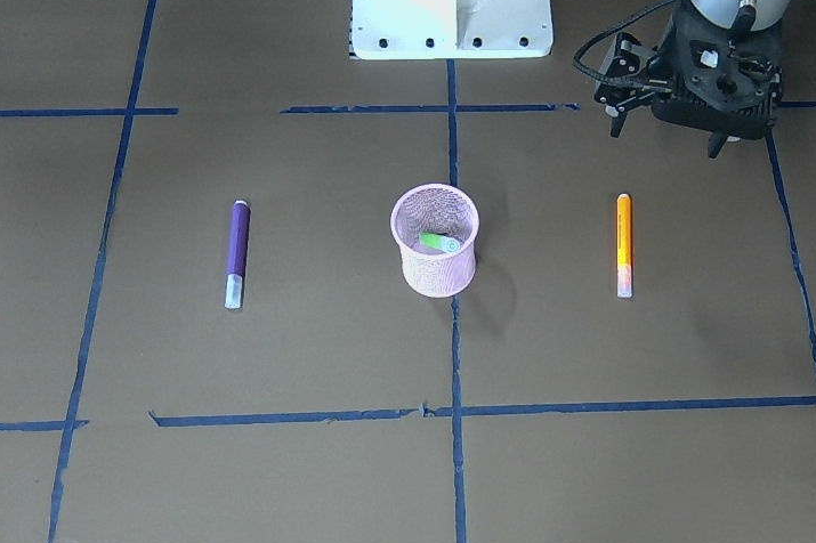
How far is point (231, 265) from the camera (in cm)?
88.3
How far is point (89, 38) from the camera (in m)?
1.014
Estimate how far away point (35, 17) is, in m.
1.023
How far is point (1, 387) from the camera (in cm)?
82.1
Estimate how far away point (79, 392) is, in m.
0.821
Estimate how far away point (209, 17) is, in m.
1.036
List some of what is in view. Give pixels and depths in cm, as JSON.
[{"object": "orange highlighter pen", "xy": [624, 203], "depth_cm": 94.1}, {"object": "purple highlighter pen", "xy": [239, 231], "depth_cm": 90.1}]
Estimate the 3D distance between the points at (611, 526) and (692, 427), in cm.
14.1
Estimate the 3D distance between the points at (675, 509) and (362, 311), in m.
0.396
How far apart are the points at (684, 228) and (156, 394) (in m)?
0.617
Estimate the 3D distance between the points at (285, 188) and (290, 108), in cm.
11.4
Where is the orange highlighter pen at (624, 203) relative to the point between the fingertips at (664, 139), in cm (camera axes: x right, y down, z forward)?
-0.5, 2.7, 21.9
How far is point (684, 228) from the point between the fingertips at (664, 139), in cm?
23.2
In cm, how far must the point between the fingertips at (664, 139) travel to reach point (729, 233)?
25.7
